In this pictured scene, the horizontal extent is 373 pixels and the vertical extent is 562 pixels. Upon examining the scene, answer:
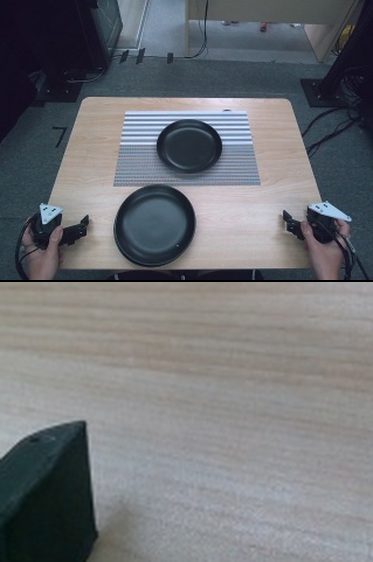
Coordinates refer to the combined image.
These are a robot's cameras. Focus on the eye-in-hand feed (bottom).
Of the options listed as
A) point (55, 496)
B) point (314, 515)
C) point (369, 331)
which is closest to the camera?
point (55, 496)

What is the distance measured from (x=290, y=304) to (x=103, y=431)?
5.7 cm

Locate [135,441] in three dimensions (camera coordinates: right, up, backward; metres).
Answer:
(-0.011, -0.004, -0.118)

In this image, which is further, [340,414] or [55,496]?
[340,414]

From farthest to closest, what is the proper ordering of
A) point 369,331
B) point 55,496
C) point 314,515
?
point 369,331 > point 314,515 > point 55,496

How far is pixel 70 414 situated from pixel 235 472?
0.041 meters

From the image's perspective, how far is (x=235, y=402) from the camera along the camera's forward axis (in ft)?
0.392

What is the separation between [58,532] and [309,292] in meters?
0.090

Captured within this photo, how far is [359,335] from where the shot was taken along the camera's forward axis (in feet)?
0.408

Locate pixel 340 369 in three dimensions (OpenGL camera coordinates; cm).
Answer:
(3.7, 1.2, -12.0)

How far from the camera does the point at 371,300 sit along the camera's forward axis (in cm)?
12.9

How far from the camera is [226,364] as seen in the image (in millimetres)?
125

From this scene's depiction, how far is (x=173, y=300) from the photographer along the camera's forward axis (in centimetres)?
13.7

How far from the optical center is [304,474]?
4.28 inches

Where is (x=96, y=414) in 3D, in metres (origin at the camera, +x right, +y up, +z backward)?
(-0.020, 0.002, -0.122)

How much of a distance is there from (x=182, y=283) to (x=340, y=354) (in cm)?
4.7

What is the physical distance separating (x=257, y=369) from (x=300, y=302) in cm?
2.4

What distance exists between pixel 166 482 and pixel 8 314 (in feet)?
0.216

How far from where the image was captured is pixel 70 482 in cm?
8.3

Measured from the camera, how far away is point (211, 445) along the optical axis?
11.5 centimetres

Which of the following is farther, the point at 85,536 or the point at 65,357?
the point at 65,357

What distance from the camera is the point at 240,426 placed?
0.116 metres

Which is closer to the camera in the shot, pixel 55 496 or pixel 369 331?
pixel 55 496
